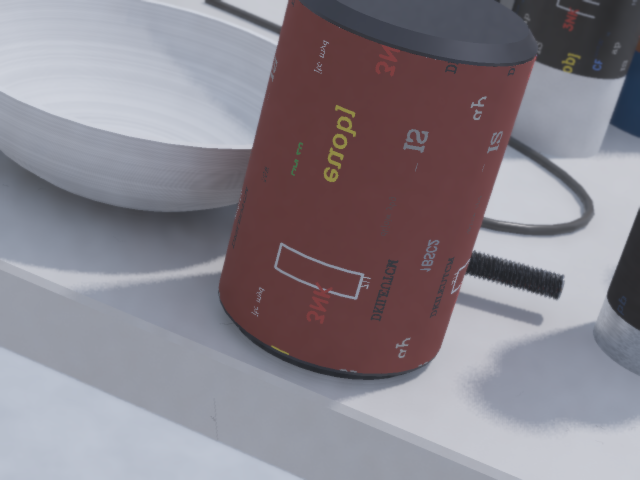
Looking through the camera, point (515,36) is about 401mm away.
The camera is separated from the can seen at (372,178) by 395mm.
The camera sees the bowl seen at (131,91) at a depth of 564mm.
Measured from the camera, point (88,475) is 1643mm away.
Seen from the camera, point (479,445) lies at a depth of 413mm.
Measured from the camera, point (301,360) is 421mm away.
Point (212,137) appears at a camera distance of 554mm.
